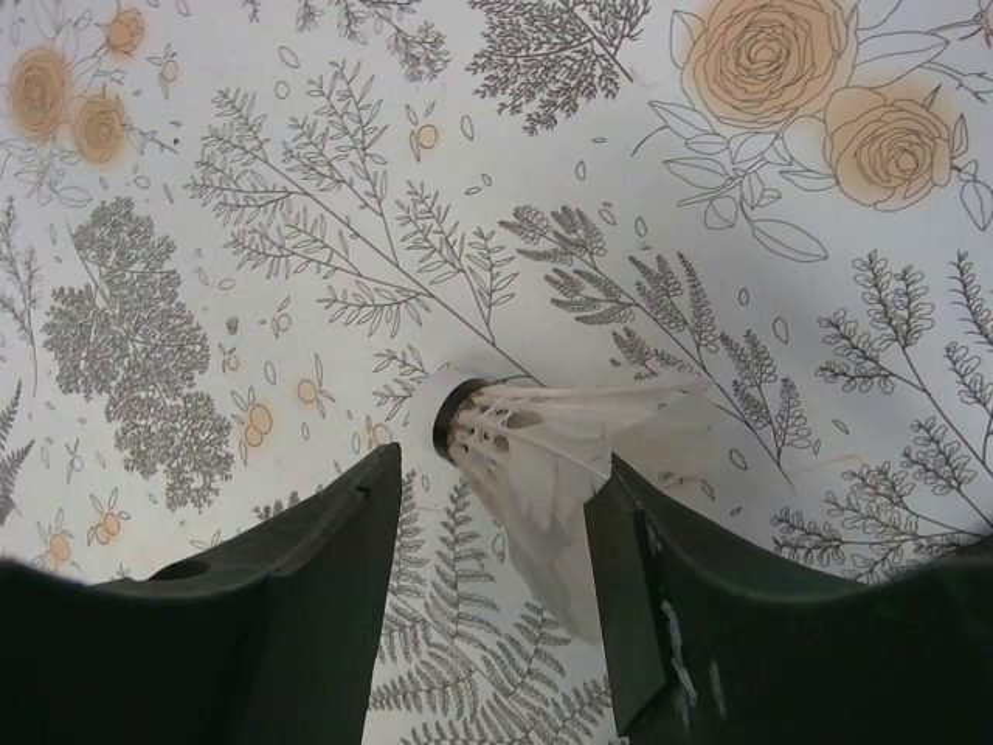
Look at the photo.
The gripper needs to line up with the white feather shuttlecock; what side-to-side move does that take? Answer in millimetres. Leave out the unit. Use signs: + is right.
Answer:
11
